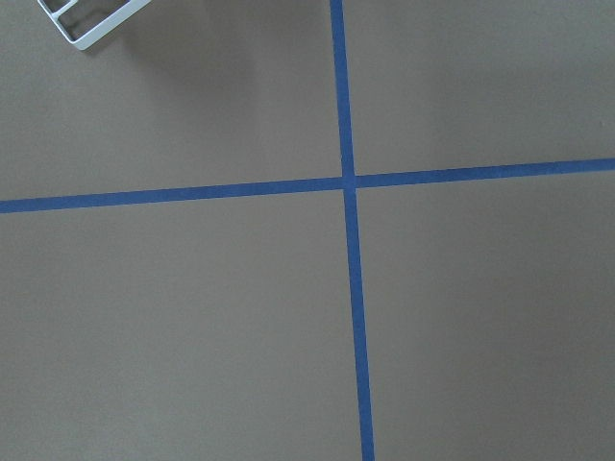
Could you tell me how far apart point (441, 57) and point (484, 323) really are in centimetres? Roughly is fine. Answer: 21
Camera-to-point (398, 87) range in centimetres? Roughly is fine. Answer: 35
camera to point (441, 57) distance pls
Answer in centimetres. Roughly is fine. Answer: 35
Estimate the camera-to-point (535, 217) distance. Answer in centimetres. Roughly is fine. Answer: 35
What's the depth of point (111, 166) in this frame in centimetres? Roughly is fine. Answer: 35
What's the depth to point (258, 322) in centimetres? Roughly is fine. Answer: 36
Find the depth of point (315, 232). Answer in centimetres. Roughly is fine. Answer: 35
